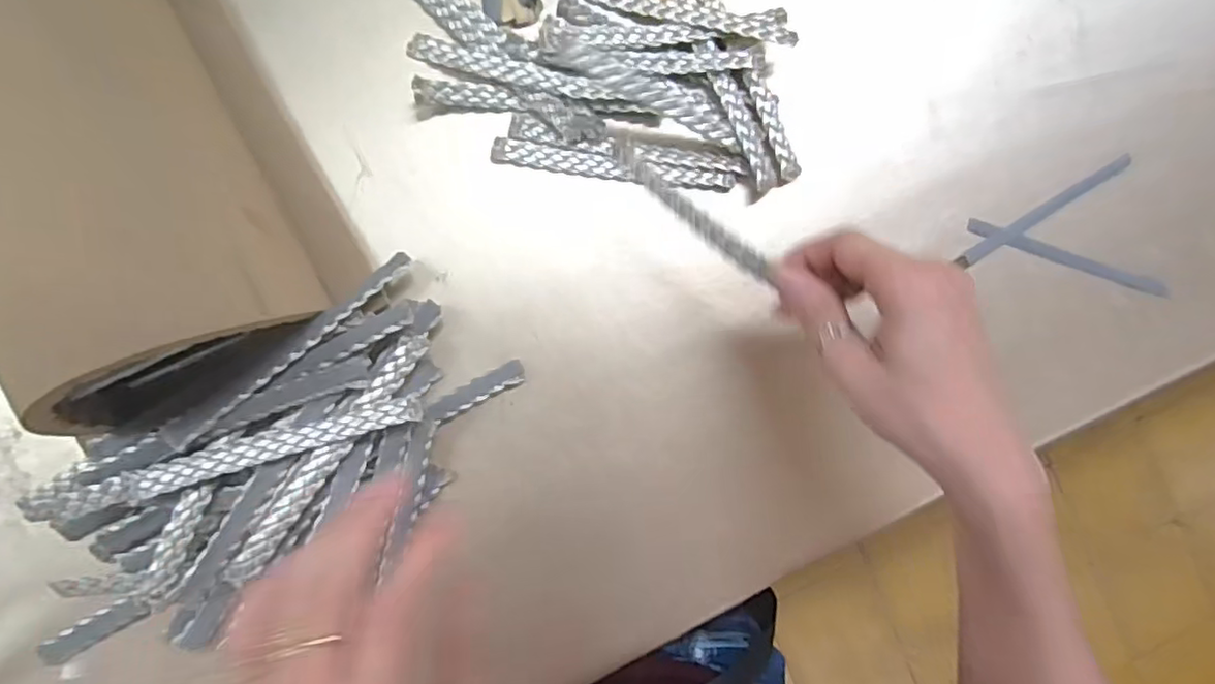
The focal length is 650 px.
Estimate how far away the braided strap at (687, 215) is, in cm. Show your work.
Edge pixels: (614, 146), (775, 283)
Physical size ≈ 10.1 cm
Apparent size = sqrt((775 - 614)^2 + (283 - 146)^2) = 211 px
Distance = focal length * physical size / apparent size = 650 * 10.1 / 211 = 31.1 cm
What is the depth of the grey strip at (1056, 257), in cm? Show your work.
Edge pixels: (967, 225), (1169, 293)
Physical size ≈ 13.0 cm
Apparent size = sqrt((1169 - 967)^2 + (293 - 225)^2) = 213 px
Distance = focal length * physical size / apparent size = 650 * 13.0 / 213 = 39.7 cm
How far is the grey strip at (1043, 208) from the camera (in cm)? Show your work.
Edge pixels: (955, 264), (1130, 159)
Physical size ≈ 12.4 cm
Apparent size = sqrt((1130 - 955)^2 + (264 - 159)^2) = 204 px
Distance = focal length * physical size / apparent size = 650 * 12.4 / 204 = 39.5 cm
